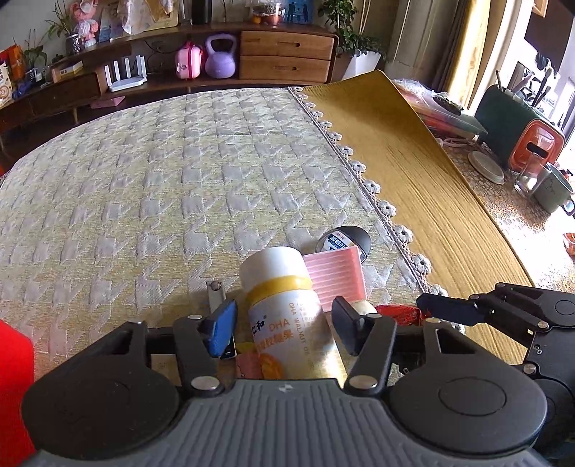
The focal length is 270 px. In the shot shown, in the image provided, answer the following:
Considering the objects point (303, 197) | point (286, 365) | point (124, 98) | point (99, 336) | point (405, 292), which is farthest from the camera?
point (124, 98)

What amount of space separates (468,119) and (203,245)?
0.506 meters

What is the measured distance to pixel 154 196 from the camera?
0.243 metres

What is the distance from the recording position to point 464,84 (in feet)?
3.459

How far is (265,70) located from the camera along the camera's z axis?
1243mm

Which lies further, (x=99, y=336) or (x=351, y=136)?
(x=351, y=136)

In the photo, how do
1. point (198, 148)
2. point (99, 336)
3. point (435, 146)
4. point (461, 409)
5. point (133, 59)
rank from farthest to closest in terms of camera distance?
point (133, 59) → point (435, 146) → point (198, 148) → point (99, 336) → point (461, 409)

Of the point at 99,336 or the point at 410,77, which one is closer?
the point at 99,336

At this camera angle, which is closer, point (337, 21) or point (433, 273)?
point (433, 273)

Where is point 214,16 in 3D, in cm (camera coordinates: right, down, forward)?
(-42.7, -135.3, 116.8)

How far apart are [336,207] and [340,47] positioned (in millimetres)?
1360

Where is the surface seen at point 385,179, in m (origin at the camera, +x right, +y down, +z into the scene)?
(0.119, -0.072, 0.297)

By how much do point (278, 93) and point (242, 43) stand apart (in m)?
1.037

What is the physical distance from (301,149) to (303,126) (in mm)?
60

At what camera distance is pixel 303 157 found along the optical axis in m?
0.303

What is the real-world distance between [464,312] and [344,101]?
1.304 ft

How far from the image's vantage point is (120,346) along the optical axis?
0.242 feet

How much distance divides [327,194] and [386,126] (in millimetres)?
216

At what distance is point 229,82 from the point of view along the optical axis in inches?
49.71

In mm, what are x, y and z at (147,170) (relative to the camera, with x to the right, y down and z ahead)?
(-153, -77, 267)

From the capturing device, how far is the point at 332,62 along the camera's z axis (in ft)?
4.083

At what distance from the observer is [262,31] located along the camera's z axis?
107.2cm

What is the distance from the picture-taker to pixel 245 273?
150 mm
